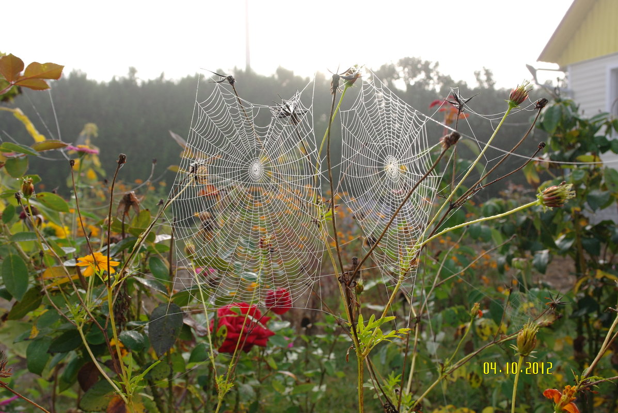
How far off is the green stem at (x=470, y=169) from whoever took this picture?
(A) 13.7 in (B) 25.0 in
(B) 25.0 in
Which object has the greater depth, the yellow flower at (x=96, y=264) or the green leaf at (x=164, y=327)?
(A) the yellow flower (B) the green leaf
(B) the green leaf
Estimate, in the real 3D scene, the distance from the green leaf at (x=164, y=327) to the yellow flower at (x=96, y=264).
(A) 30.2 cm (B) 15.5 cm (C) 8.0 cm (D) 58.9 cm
(B) 15.5 cm
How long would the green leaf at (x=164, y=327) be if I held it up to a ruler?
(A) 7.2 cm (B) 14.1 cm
(A) 7.2 cm
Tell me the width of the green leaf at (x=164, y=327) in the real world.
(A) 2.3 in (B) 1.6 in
(B) 1.6 in
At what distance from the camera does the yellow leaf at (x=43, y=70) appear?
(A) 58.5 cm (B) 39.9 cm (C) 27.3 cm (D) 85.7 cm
(D) 85.7 cm
